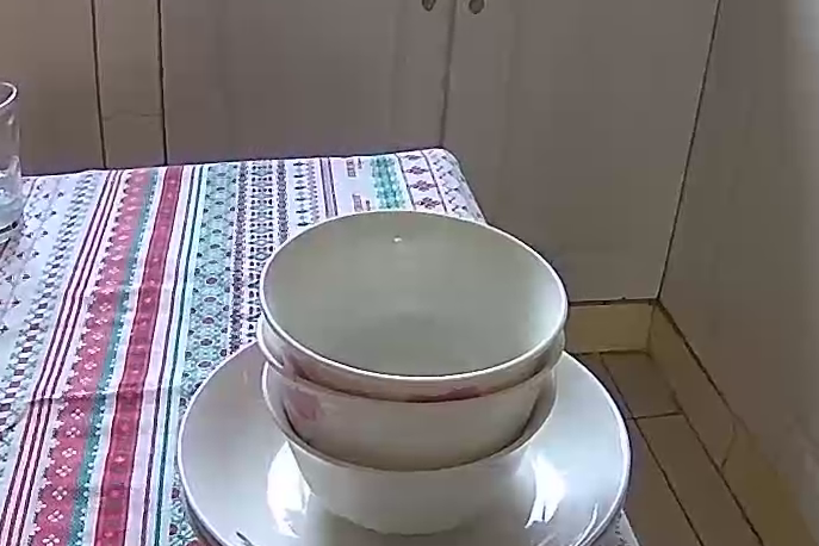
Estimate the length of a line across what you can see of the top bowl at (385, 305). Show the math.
Real span ~ 10.8 cm
Opposite edges: (264, 305), (566, 305)
Span in the image = 566 - 264 = 302 px
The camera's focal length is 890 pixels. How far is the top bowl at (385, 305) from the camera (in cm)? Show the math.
Distance from the camera = focal length * real span / span in the image = 890 * 10.8 / 302 = 31.8 cm
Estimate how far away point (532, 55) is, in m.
1.15
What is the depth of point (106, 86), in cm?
104.5
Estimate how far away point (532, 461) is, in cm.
37.4
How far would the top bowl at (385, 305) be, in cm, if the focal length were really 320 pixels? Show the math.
Distance from the camera = focal length * real span / span in the image = 320 * 10.8 / 302 = 11.4 cm
